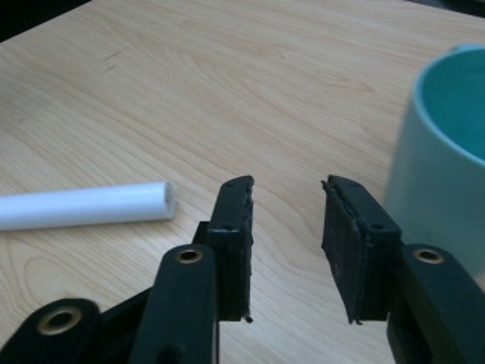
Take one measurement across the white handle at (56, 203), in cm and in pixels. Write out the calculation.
True span ≈ 2.3 cm
Edges: (56, 191), (58, 224)
Span in the image = √((58 − 56)² + (224 − 191)²) = 33 px
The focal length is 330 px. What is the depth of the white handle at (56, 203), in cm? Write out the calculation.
Depth = focal length × true span / span in the image = 330 × 2.3 / 33 = 23.0 cm
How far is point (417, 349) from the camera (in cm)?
6.3
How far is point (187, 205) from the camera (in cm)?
23.5
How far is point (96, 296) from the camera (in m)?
0.20
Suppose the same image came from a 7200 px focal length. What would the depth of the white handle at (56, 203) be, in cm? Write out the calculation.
Depth = focal length × true span / span in the image = 7200 × 2.3 / 33 = 501.8 cm
